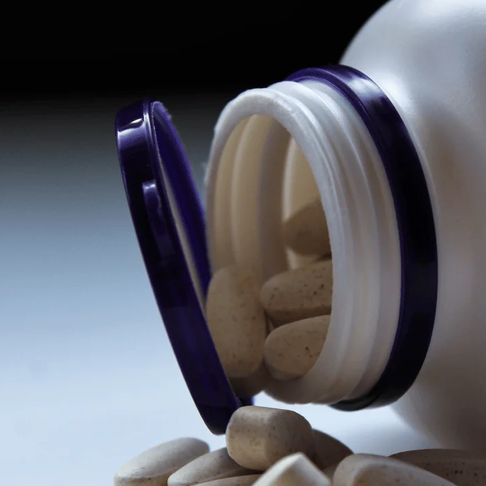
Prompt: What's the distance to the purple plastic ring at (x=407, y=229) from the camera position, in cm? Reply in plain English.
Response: Along the camera's viewing axis, the purple plastic ring at (x=407, y=229) is 24.0 centimeters out.

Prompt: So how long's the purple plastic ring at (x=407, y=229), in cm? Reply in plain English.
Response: Lengthwise, the purple plastic ring at (x=407, y=229) comes in at around 4.2 centimeters.

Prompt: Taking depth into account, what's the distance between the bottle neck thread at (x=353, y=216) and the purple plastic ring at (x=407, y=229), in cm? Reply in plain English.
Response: The Euclidean distance from the bottle neck thread at (x=353, y=216) to the purple plastic ring at (x=407, y=229) measures 0.8 centimeters.

